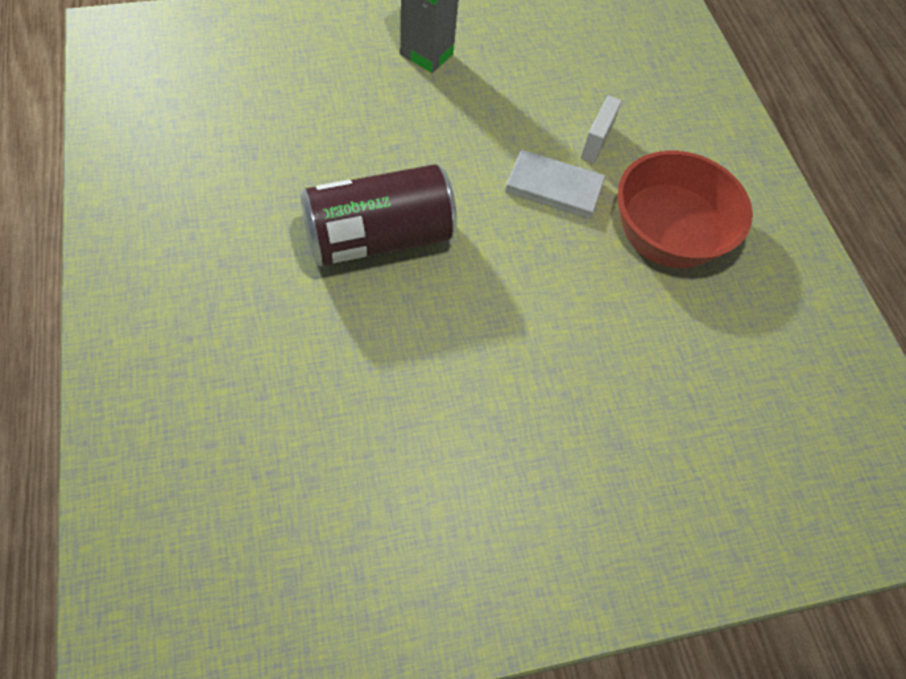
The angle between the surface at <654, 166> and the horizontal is 71 degrees.
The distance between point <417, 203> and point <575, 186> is 16.9 cm.
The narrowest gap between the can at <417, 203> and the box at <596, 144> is 15.1 cm.
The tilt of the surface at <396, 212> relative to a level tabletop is 39 degrees.
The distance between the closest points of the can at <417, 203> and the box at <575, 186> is 6.6 cm.
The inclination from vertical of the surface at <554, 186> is 90 degrees.
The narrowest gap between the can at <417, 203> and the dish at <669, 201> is 14.5 cm.
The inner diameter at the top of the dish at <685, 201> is 11.0 cm.
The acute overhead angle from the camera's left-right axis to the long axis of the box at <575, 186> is 19 degrees.
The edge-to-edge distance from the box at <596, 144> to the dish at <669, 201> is 3.7 cm.
